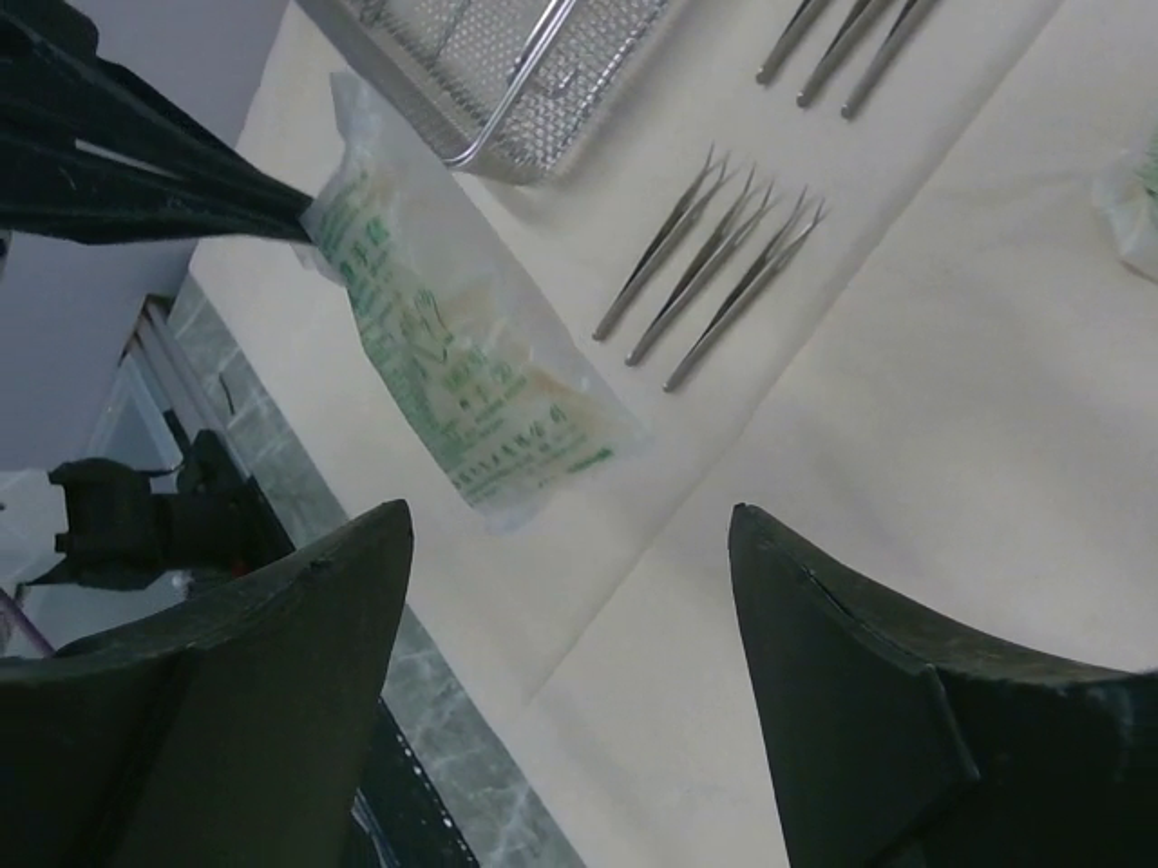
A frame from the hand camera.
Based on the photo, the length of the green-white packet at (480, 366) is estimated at 9.5 cm.
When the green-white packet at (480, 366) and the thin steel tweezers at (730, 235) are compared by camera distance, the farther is the thin steel tweezers.
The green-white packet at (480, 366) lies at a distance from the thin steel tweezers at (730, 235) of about 22.7 cm.
